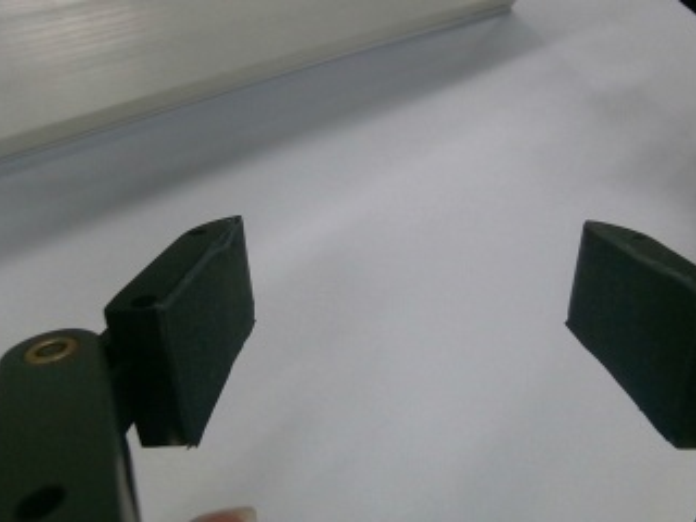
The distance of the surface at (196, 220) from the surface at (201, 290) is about 13 cm.
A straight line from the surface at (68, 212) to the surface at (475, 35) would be 28 cm long.
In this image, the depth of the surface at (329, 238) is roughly 22 cm.
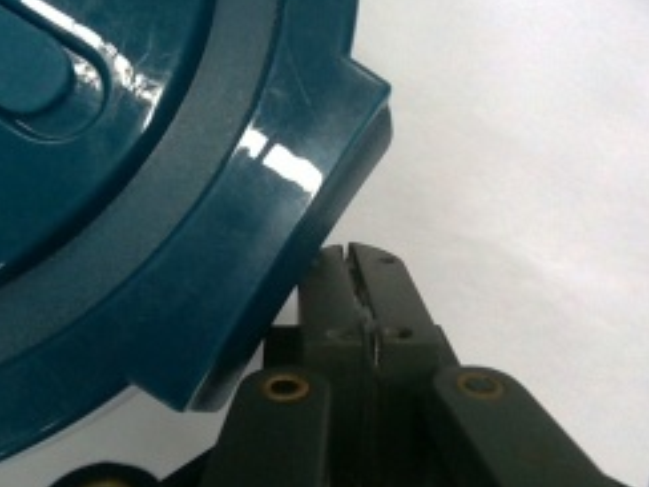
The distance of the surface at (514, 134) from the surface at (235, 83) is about 9 cm.
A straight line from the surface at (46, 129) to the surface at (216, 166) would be 3 cm long.
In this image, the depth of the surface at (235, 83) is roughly 8 cm.
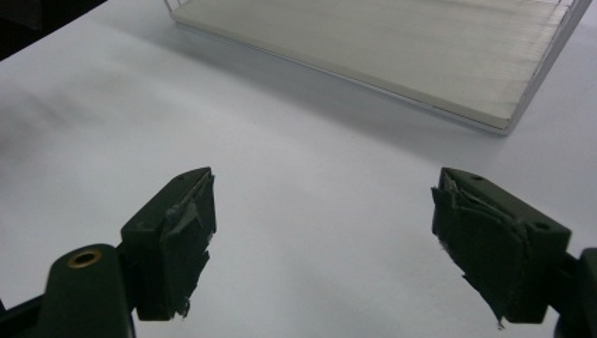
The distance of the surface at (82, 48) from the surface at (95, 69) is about 6 cm.
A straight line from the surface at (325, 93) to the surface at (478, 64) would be 12 cm long.
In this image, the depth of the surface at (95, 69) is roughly 36 cm.
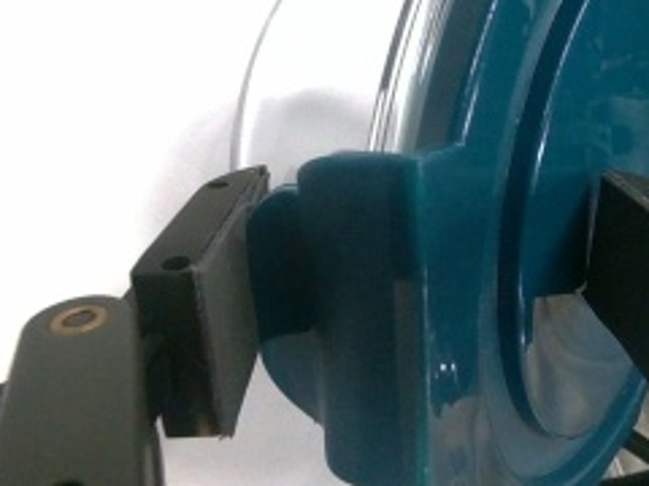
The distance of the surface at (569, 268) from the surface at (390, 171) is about 5 cm.
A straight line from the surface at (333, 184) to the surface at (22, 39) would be 9 cm long.
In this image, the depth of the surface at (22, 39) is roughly 14 cm.
